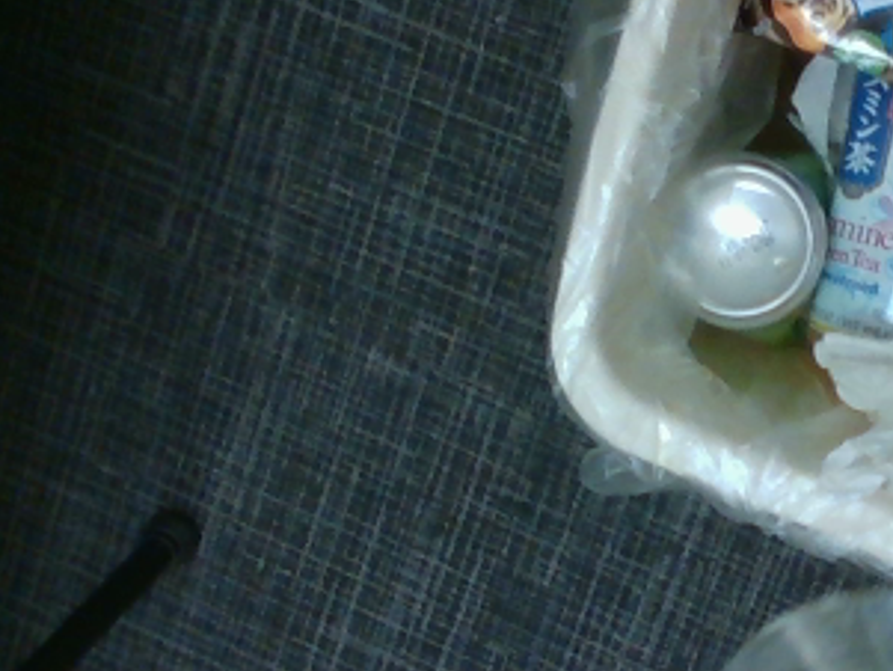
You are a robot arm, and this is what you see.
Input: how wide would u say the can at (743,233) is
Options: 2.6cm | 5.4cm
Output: 5.4cm
